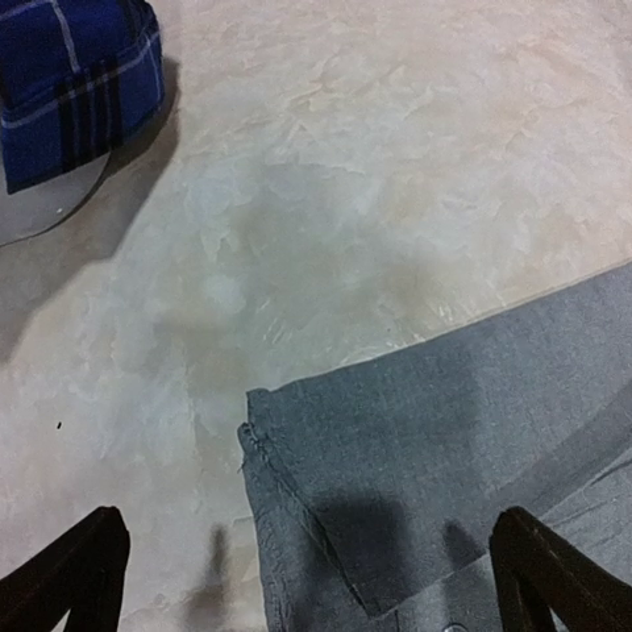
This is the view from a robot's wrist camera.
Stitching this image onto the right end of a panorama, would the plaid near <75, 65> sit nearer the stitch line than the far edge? Yes
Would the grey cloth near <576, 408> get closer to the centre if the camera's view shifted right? Yes
